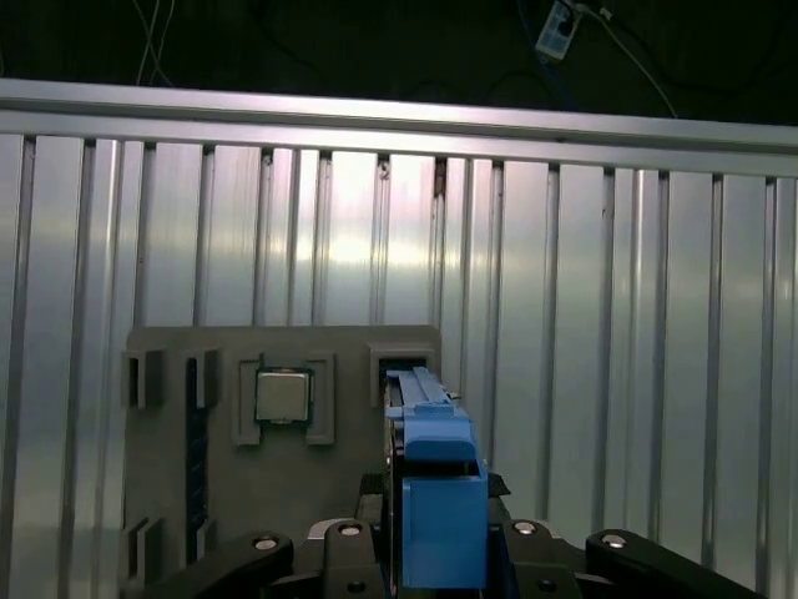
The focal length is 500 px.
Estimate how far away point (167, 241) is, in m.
0.34
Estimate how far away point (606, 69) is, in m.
1.21
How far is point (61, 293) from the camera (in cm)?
33.1
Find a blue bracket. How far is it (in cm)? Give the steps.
Location: (444, 506)
Edges: (402, 483), (486, 474)
Size in pixels = sqrt((486 - 402)^2 + (483 - 474)^2) = 84 px
Physical size: about 2.1 cm
Depth = focal length * physical size / size in pixels = 500 * 2.1 / 84 = 12.5 cm
